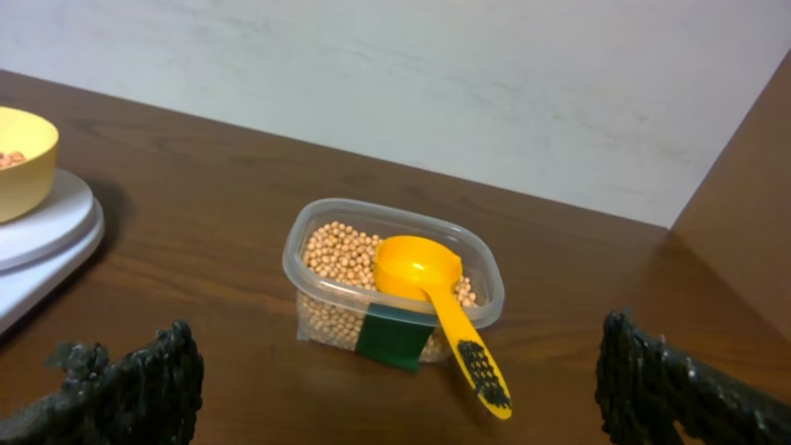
### Give the lateral move that would center the gripper on the white scale seen at x=51, y=239.
left by 0.234 meters

### Compute the x-y correction (tool frame, no approach) needed to point the gripper at the pale-yellow bowl seen at x=29, y=134.
left by 0.280 meters / up by 0.005 meters

### Euclidean distance, fingertips → the scoop seen at x=418, y=266?
0.208 meters

### Along the gripper's axis, how far is the pale-yellow bowl seen at x=29, y=134 ahead of the jaws?
0.231 meters

